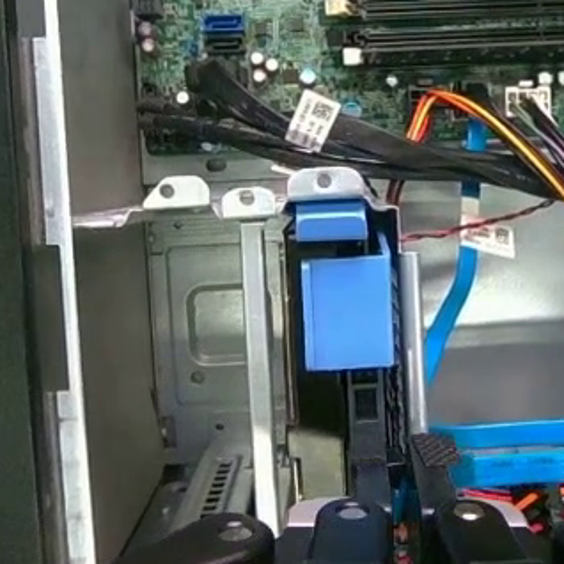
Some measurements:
what is distance of the blue bracket at pixel (350,311) to the camera
Give it in cm. Tell me briefly.
Answer:
Approximately 16.5 cm.
Edge to edge, how wide is the blue bracket at pixel (350,311) (cm)? Tell me briefly.
Answer:
2.2 cm wide.
What does the blue bracket at pixel (350,311) measure lengthwise (cm)? Tell me briefly.
Answer:
4.0 cm or so.
